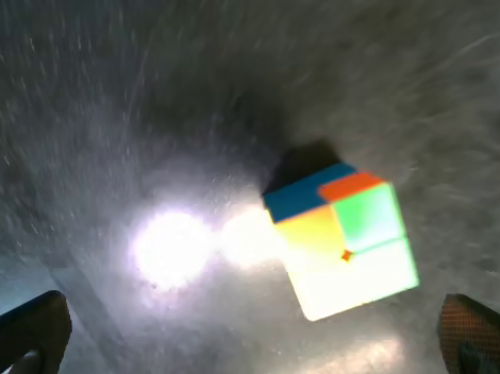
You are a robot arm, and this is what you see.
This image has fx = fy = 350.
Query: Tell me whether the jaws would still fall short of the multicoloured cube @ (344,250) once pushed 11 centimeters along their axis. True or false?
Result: false
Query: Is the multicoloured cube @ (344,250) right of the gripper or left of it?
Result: right
